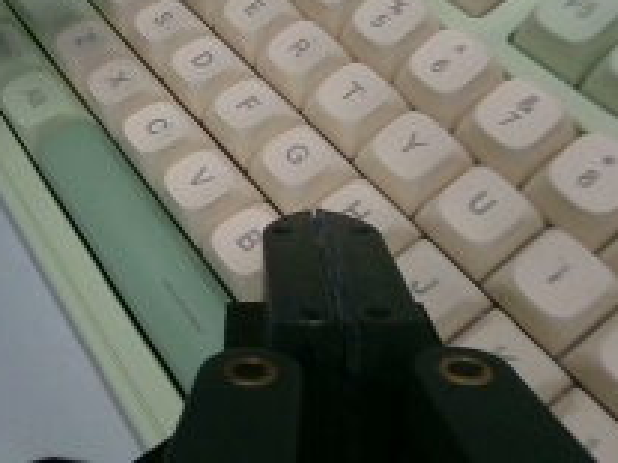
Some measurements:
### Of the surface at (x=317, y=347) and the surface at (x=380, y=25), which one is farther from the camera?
For the surface at (x=380, y=25) versus the surface at (x=317, y=347), the deeper object is the surface at (x=380, y=25).

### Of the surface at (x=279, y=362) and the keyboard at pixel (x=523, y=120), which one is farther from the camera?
For the keyboard at pixel (x=523, y=120) versus the surface at (x=279, y=362), the deeper object is the keyboard at pixel (x=523, y=120).

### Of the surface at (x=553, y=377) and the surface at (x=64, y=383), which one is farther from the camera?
For the surface at (x=64, y=383) versus the surface at (x=553, y=377), the deeper object is the surface at (x=64, y=383).

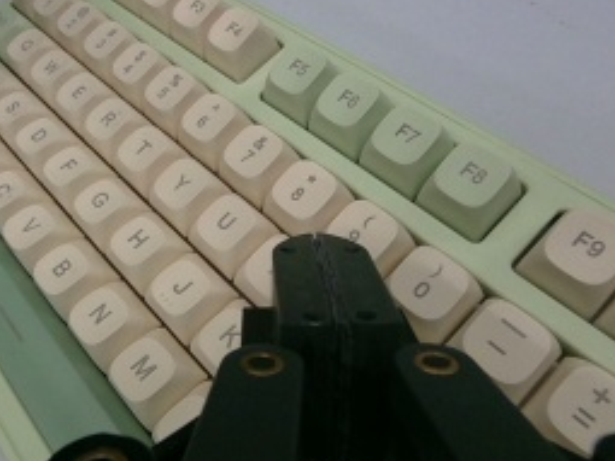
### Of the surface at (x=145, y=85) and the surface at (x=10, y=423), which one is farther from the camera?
For the surface at (x=10, y=423) versus the surface at (x=145, y=85), the deeper object is the surface at (x=145, y=85).

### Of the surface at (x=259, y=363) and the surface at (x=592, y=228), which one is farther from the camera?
For the surface at (x=592, y=228) versus the surface at (x=259, y=363), the deeper object is the surface at (x=592, y=228).

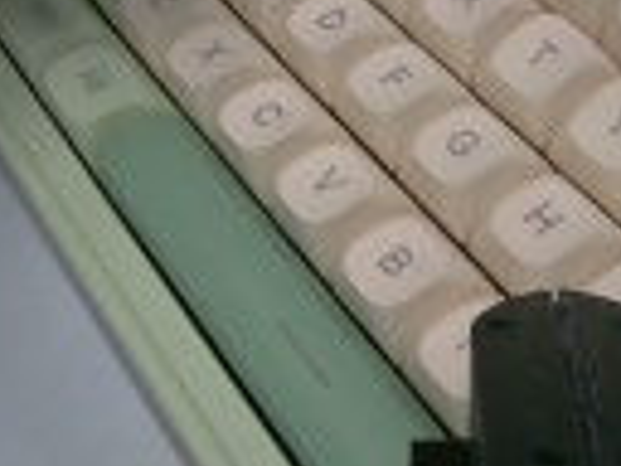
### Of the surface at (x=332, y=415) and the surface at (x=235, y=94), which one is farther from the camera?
For the surface at (x=235, y=94) versus the surface at (x=332, y=415), the deeper object is the surface at (x=235, y=94).

